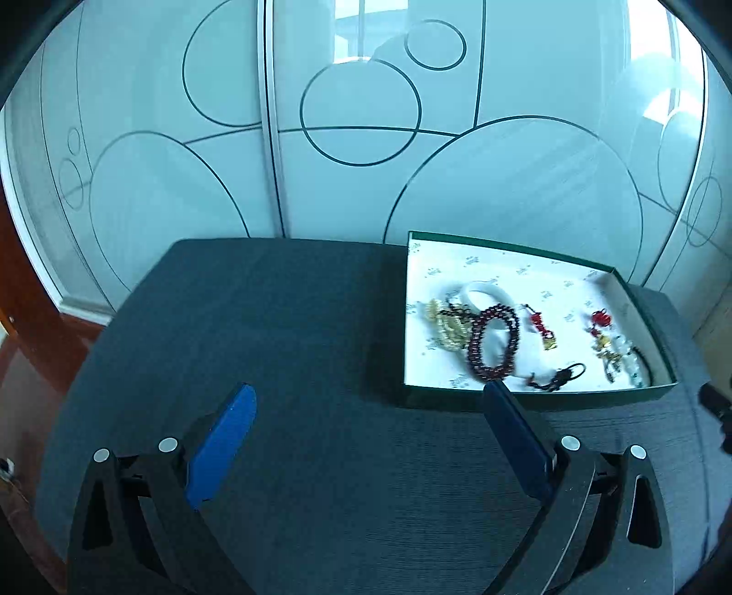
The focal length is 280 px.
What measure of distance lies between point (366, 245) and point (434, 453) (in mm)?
270

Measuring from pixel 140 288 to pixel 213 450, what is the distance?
368 millimetres

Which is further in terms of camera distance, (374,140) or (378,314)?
(374,140)

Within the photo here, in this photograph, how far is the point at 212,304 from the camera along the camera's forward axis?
280 mm

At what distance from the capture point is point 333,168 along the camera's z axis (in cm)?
33.9

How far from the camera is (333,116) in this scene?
0.948ft

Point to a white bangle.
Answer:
[485,290]

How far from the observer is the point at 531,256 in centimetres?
32.0

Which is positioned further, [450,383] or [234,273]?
[234,273]

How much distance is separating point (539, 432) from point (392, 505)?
128 millimetres

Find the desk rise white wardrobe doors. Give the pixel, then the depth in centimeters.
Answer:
[366, 115], 28.4 centimeters

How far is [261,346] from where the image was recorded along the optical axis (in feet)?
0.80

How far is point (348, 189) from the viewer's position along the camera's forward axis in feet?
1.18

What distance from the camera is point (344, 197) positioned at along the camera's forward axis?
368 mm

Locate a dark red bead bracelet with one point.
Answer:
[493, 343]

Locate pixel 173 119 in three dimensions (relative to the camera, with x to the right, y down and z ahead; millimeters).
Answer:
(-298, -285, 277)

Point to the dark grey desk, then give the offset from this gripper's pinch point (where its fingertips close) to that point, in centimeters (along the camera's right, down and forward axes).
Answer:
[298,329], offset (-6.6, -1.3, 12.8)

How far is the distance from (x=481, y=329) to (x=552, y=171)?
0.26 meters

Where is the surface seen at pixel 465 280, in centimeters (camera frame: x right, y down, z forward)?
(11.4, -3.0, 31.6)

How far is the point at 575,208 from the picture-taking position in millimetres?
318

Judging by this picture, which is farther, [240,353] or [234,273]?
[234,273]
